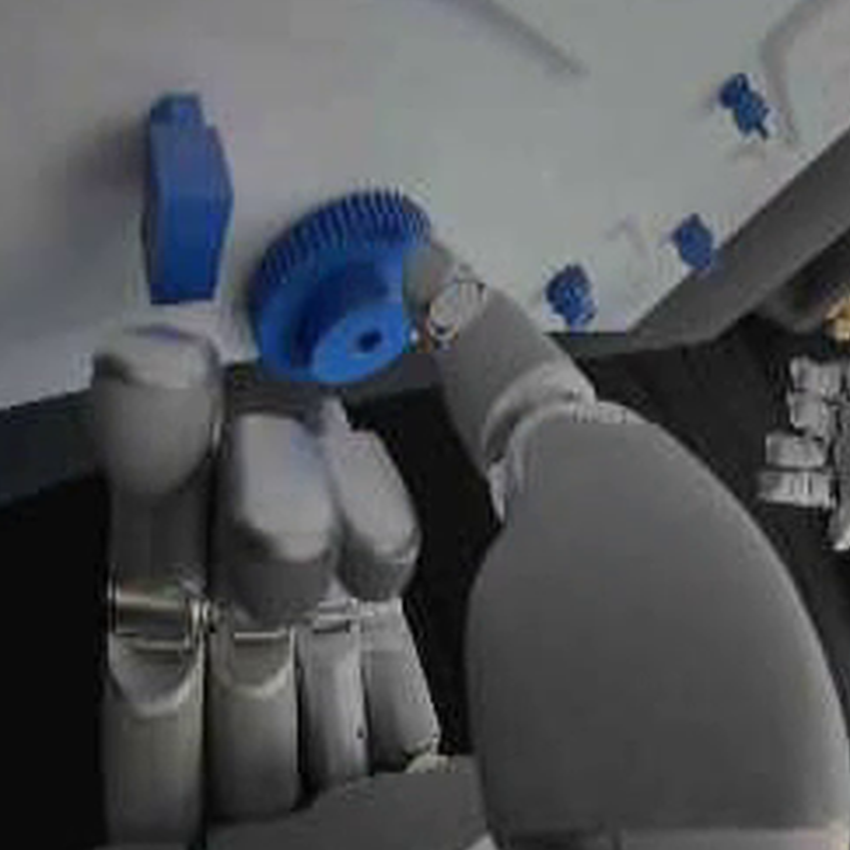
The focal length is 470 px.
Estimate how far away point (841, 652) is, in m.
1.676
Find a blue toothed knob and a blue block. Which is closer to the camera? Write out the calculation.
Blue toothed knob: pixel (327, 302), depth: about 12.2 cm
Blue block: pixel (187, 180), depth: about 6.2 cm
Compare the depths: 6.2 < 12.2
Answer: blue block
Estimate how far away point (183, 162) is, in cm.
6.3
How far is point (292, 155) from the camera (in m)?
0.097
